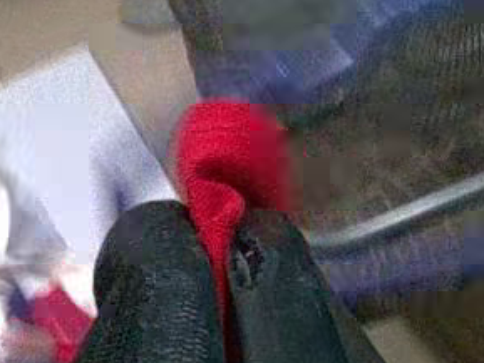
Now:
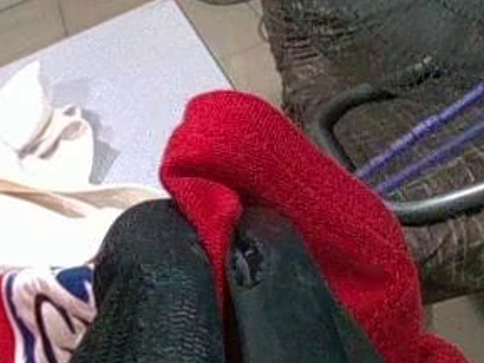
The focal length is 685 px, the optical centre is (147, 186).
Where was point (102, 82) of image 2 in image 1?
[19, 141]
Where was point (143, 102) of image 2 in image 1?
[59, 162]
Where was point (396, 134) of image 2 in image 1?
[317, 166]
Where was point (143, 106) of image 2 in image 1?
[59, 165]
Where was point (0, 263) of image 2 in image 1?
out of view
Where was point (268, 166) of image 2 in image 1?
on the gripper
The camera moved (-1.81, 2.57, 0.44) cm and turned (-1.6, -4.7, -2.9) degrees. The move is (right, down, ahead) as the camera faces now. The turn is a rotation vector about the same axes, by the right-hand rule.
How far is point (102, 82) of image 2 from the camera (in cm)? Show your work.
Match in image 1: (19, 141)
Lens distortion: small
Corrected for the turn = (19, 141) rotated by (1.6, 4.7, 2.9) degrees = (79, 117)
Disparity in y = 117 - 82 = 35 px
Pixels from centre = 117 - 186 = -69 px
Depth = (focal length * move down - pixels from centre * move ahead) / disparity = (685 * 2.57 - (-69) * 0.44) / 35 = (1760.45 - (-30.36)) / 35 = 1790.81 / 35 = 51.2 cm
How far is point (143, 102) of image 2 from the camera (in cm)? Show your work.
Match in image 1: (59, 162)
Lens distortion: small
Corrected for the turn = (59, 162) rotated by (1.6, 4.7, 2.9) degrees = (117, 140)
Disparity in y = 140 - 102 = 38 px
Pixels from centre = 140 - 186 = -46 px
Depth = (focal length * move down - pixels from centre * move ahead) / disparity = (685 * 2.57 - (-46) * 0.44) / 38 = (1760.45 - (-20.24)) / 38 = 1780.69 / 38 = 46.9 cm
